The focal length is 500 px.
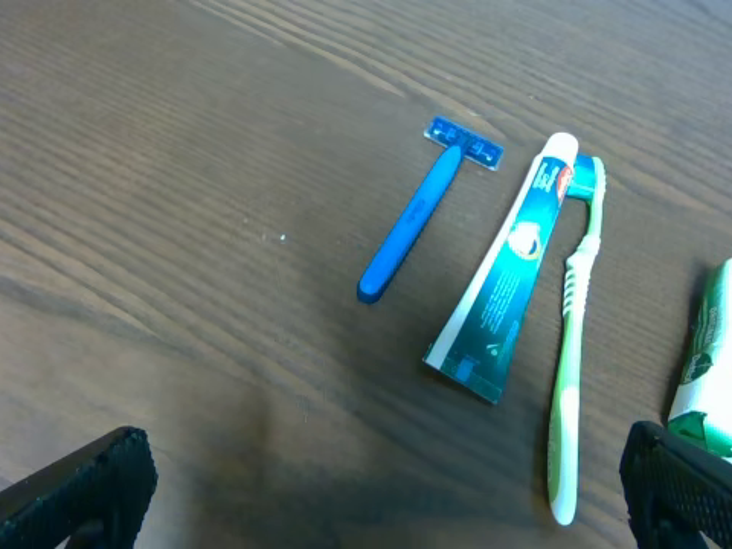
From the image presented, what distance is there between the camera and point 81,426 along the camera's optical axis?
17.2 centimetres

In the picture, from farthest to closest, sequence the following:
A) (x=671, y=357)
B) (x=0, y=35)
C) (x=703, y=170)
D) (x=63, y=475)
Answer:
(x=703, y=170) → (x=0, y=35) → (x=671, y=357) → (x=63, y=475)

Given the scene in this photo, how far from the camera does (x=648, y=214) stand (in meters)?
0.26

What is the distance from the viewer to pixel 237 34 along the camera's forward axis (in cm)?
28.8

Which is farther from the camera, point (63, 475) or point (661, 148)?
point (661, 148)

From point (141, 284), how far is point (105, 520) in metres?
0.13

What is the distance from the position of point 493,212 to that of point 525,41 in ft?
0.50

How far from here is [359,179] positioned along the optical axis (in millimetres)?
245

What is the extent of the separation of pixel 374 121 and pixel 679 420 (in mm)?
199

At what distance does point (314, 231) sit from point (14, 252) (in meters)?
0.12

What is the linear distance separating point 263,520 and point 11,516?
118 millimetres

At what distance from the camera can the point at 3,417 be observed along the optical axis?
6.70 inches

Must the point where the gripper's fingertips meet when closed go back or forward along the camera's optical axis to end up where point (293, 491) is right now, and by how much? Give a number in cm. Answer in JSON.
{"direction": "forward", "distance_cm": 7.5}

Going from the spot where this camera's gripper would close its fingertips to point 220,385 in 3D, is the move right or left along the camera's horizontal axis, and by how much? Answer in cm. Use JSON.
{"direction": "left", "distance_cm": 5.5}

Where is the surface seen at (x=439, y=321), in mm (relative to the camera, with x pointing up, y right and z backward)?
(-20, 32, -212)

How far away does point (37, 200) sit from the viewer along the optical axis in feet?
0.70

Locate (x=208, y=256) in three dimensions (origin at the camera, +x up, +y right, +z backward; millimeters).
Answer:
(7, -67, -212)

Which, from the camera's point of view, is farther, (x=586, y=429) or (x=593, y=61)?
(x=593, y=61)

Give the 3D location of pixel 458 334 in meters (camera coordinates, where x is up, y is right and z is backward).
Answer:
(-0.024, 0.037, -0.200)

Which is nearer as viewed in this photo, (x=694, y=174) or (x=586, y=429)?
(x=586, y=429)

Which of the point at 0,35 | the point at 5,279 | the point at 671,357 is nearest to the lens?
the point at 5,279

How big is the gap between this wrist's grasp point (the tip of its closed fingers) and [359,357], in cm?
10.3

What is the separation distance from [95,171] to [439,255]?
162 millimetres

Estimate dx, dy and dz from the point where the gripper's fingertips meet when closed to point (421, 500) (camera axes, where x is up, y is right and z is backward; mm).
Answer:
(-46, 19, -79)

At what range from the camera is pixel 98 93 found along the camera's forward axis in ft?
0.82

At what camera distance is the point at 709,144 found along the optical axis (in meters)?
0.30

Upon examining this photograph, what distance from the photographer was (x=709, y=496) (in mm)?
64
